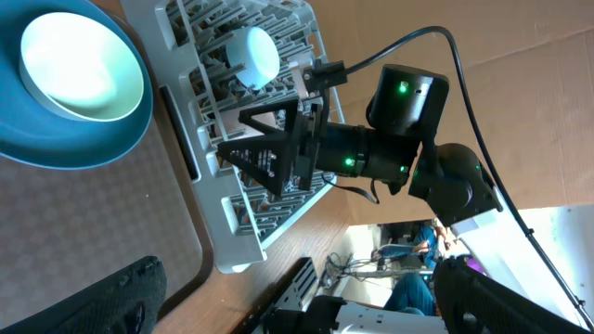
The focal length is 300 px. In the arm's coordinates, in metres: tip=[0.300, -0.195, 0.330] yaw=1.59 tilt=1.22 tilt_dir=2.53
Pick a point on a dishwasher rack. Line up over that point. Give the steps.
Dishwasher rack: at (184, 28)
Where the gripper would land: left of the image
Error right in the image: about 0.088 m
Error up in the image: about 0.332 m
Image right, in the arm's axes = (cos(yaw), sin(yaw)) = (cos(1.59), sin(1.59)) = (-0.019, 1.000)
Image up, in the arm's axes = (-sin(yaw), cos(yaw)) = (-1.000, -0.019)
Move = error right * image right + error up * image up = 0.088 * (-0.019, 1.000) + 0.332 * (-1.000, -0.019) = (-0.334, 0.082) m
New position = tip + move = (0.300, -0.195) + (-0.334, 0.082) = (-0.034, -0.113) m
Distance to move = sqrt((-0.334)^2 + 0.082^2) = 0.344 m
Already lined up (within 0.02 m)? 0.344 >= 0.02, so no
